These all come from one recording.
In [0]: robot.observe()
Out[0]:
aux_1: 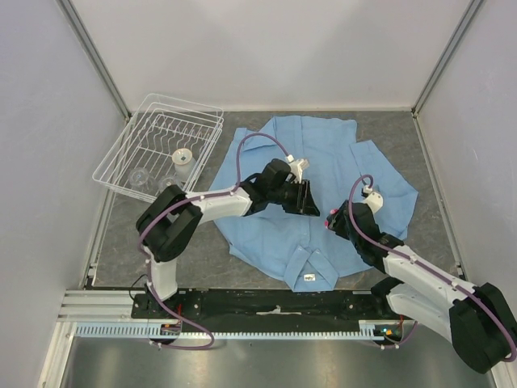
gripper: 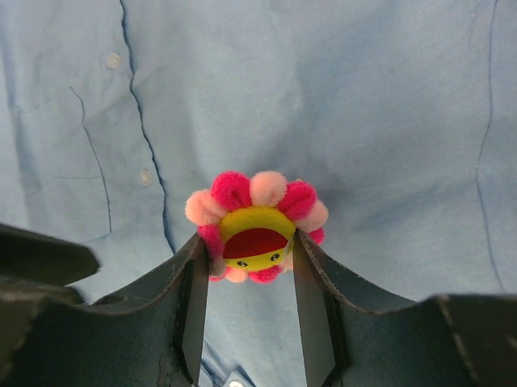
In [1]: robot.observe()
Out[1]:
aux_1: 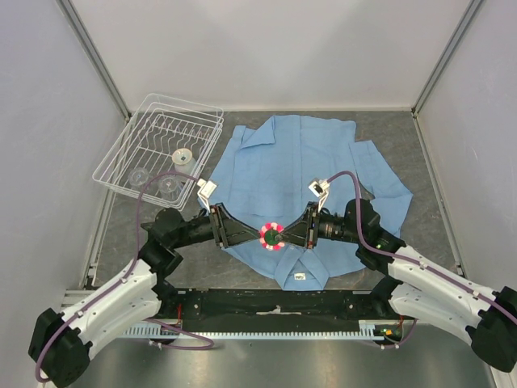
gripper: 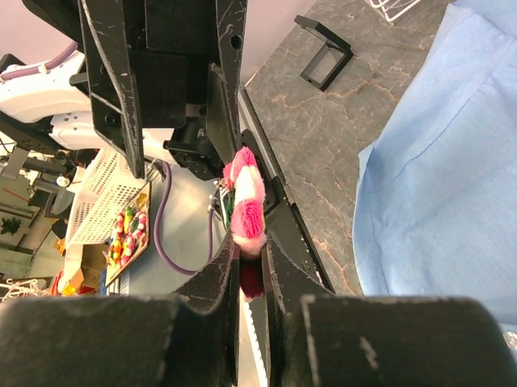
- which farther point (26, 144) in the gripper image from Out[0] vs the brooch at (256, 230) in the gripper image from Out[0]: point (26, 144) in the gripper image from Out[0]
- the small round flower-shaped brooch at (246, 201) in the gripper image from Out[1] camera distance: 122 mm
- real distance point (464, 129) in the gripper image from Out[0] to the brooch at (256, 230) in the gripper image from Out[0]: 96 mm
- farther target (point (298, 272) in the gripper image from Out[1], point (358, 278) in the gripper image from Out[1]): point (358, 278) in the gripper image from Out[1]
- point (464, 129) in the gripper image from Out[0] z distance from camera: 130 mm
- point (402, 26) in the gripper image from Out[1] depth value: 415 mm
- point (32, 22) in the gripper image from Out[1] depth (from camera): 569 mm
